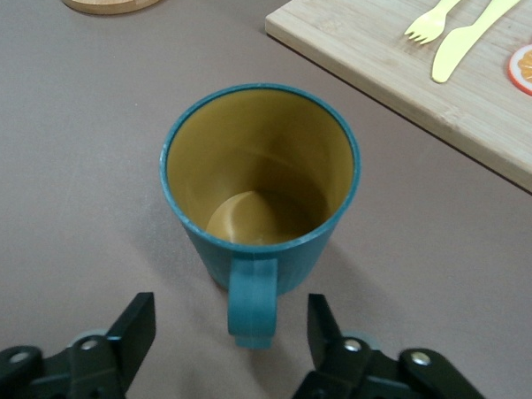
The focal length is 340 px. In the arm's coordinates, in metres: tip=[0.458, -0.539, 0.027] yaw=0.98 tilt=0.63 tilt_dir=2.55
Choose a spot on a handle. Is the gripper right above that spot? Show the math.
Handle: pixel (252, 301)
Going straight down, the gripper lands at: (230, 320)
Offset right in the image: about 0.011 m
Offset up in the image: about -0.002 m
Image right, in the arm's axes = (cos(yaw), sin(yaw)) = (cos(0.98), sin(0.98)) = (0.557, 0.830)
Image up, in the arm's axes = (-sin(yaw), cos(yaw)) = (-0.830, 0.557)
Move = offset right * image right + offset up * image up = 0.011 * (0.557, 0.830) + (-0.002) * (-0.830, 0.557) = (0.008, 0.008) m
New position = tip + move = (0.458, -0.539) + (0.008, 0.008) = (0.466, -0.531) m
Distance to move = sqrt(0.008^2 + 0.008^2) = 0.011 m
Lined up (within 0.02 m)? 0.011 < 0.02, so yes
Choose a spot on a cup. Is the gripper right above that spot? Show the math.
Cup: pixel (260, 166)
Going straight down, the gripper lands at: (230, 320)
Offset right in the image: about 0.017 m
Offset up in the image: about 0.091 m
Image right, in the arm's axes = (cos(yaw), sin(yaw)) = (cos(0.98), sin(0.98)) = (0.557, 0.830)
Image up, in the arm's axes = (-sin(yaw), cos(yaw)) = (-0.830, 0.557)
Move = offset right * image right + offset up * image up = 0.017 * (0.557, 0.830) + 0.091 * (-0.830, 0.557) = (-0.066, 0.065) m
New position = tip + move = (0.458, -0.539) + (-0.066, 0.065) = (0.392, -0.474) m
Distance to move = sqrt((-0.066)^2 + 0.065^2) = 0.093 m
Lined up (within 0.02 m)? 0.093 >= 0.02, so no
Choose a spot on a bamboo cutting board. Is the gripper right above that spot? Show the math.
Bamboo cutting board: pixel (348, 23)
Going straight down, the gripper lands at: (230, 320)
Offset right in the image: about 0.104 m
Offset up in the image: about 0.260 m
Image right, in the arm's axes = (cos(yaw), sin(yaw)) = (cos(0.98), sin(0.98)) = (0.557, 0.830)
Image up, in the arm's axes = (-sin(yaw), cos(yaw)) = (-0.830, 0.557)
Move = offset right * image right + offset up * image up = 0.104 * (0.557, 0.830) + 0.260 * (-0.830, 0.557) = (-0.158, 0.231) m
New position = tip + move = (0.458, -0.539) + (-0.158, 0.231) = (0.300, -0.308) m
Distance to move = sqrt((-0.158)^2 + 0.231^2) = 0.280 m
Lined up (within 0.02 m)? 0.280 >= 0.02, so no
